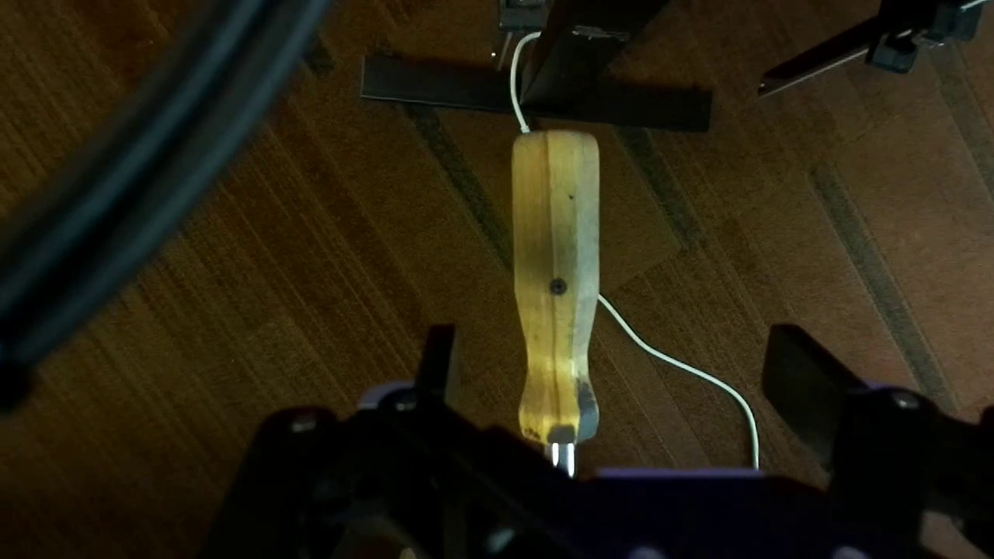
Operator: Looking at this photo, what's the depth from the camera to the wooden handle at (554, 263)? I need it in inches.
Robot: Roughly 8.9 inches.
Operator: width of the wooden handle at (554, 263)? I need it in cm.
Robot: 3.5 centimetres, roughly.
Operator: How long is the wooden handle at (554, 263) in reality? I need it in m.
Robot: 0.125 metres.
